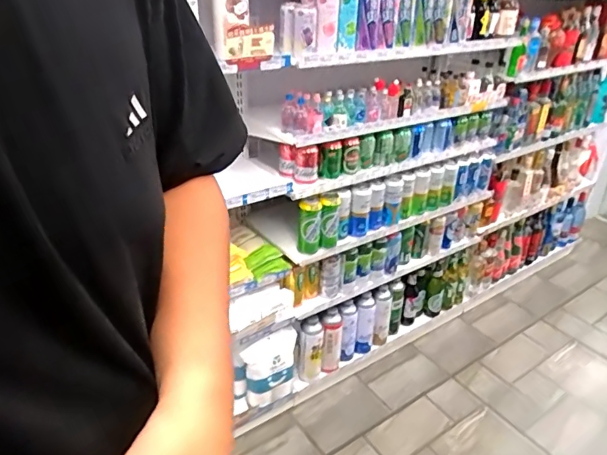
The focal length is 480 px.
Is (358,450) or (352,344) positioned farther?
(352,344)

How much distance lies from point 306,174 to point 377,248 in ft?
1.335

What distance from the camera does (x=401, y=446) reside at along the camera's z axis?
61.84 inches

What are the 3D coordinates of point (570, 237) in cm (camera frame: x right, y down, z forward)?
(137.5, 5.4, 246.3)

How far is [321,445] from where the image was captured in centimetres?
154.0

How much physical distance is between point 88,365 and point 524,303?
2333 millimetres

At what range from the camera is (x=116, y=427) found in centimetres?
29.5

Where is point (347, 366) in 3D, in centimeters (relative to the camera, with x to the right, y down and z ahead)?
(16.0, 50.7, 175.1)

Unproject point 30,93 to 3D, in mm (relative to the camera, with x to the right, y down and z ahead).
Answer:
(-116, -57, 206)

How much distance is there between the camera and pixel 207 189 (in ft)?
1.437

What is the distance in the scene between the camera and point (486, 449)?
1.568 metres

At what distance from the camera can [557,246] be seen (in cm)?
246.1

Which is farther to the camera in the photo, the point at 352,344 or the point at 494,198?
the point at 494,198

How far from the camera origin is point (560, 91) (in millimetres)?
1986

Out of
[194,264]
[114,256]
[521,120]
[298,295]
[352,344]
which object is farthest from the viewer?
[521,120]

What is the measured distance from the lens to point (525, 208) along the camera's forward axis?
2.071 metres

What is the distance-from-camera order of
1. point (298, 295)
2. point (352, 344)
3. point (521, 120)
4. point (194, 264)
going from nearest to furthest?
point (194, 264) → point (298, 295) → point (352, 344) → point (521, 120)

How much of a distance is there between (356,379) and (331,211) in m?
0.725

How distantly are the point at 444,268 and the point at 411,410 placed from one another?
55.9 cm

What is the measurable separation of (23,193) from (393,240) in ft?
4.888

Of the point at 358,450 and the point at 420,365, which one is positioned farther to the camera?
the point at 420,365

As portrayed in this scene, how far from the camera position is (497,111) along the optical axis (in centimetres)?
179.8

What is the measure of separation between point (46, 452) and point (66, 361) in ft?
0.147
